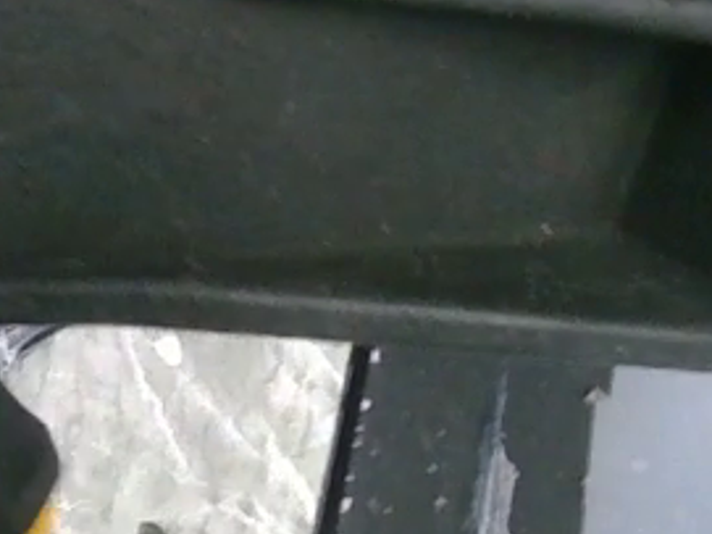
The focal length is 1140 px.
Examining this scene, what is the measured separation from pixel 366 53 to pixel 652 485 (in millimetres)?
470

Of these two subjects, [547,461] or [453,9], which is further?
[547,461]

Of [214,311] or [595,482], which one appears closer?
[214,311]

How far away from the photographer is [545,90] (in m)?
0.092

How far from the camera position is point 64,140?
0.246 feet

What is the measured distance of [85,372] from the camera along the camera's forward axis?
0.361 m

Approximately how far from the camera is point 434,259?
0.092 meters

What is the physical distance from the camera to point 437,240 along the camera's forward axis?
93mm

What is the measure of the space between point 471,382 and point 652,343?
38.2cm

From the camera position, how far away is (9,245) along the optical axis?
0.076m

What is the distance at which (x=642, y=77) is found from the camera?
95mm

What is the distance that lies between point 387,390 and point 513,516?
7.2 cm

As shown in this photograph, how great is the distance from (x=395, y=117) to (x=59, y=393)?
11.27 inches

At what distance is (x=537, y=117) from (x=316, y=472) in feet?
1.077

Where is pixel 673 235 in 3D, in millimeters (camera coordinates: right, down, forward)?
(24, -2, 97)

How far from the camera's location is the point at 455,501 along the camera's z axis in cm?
44.5

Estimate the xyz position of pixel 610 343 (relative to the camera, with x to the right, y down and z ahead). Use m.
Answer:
(0.018, 0.006, 0.091)

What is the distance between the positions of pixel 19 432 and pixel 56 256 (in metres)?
0.021

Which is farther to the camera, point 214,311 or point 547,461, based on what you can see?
point 547,461

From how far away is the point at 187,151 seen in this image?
8.0 cm

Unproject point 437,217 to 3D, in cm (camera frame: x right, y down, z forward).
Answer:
(0.6, -0.4, 9.2)
